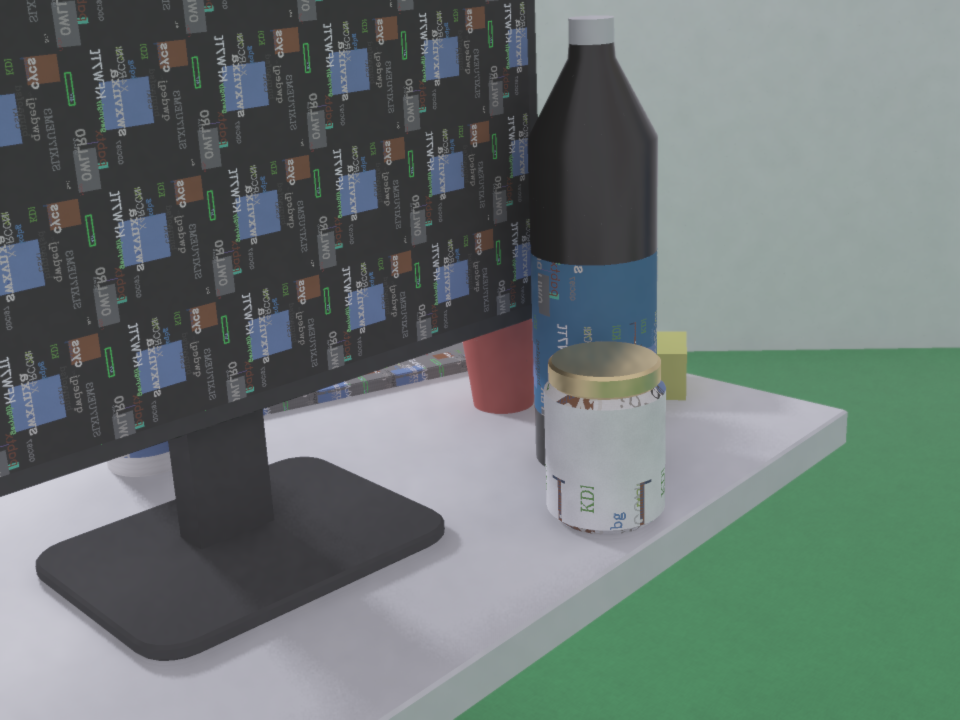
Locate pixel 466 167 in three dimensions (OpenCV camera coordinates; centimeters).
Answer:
(-0.9, -13.1, 86.8)

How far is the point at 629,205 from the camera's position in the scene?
837mm

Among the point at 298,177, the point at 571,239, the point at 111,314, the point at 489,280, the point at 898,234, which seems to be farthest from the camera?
the point at 898,234

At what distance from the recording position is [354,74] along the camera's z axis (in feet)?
2.58

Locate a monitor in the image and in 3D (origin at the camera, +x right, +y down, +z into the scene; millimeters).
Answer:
[244, 272], at (-141, -52, 763)

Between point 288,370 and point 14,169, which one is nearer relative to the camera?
point 14,169

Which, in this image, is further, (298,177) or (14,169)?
(298,177)

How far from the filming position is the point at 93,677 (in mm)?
686

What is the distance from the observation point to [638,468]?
2.622ft

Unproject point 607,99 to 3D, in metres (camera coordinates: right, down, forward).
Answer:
(0.083, -0.169, 0.825)

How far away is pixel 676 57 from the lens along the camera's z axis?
356.7 centimetres

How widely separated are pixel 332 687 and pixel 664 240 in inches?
125.32

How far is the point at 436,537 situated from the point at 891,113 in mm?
3115

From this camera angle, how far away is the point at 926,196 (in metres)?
3.65

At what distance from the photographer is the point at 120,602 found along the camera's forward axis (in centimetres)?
74.0

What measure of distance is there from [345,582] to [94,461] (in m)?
0.16

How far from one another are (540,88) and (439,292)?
2.85 m

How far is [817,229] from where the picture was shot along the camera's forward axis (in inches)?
145.80
